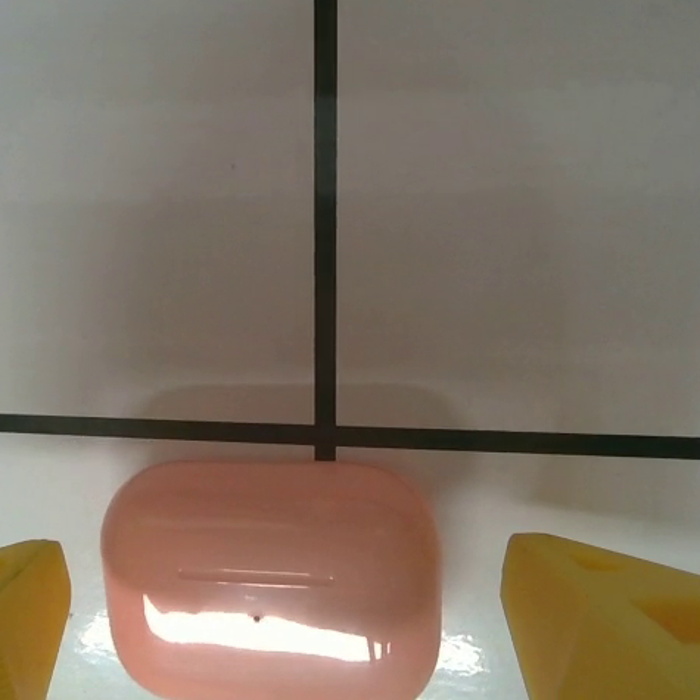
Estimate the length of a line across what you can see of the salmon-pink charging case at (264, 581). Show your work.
Physical size: about 5.6 cm
Endpoints: (105, 581), (438, 581)
Size in the image = 438 - 105 = 333 px
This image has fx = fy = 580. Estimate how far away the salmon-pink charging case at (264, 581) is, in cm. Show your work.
Distance = focal length * physical size / size in the image = 580 * 5.6 / 333 = 9.8 cm
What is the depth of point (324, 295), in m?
0.106
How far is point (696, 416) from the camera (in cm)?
9.9
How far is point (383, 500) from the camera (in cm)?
9.3
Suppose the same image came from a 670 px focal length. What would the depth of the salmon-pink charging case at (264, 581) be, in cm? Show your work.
Distance = focal length * physical size / size in the image = 670 * 5.6 / 333 = 11.3 cm
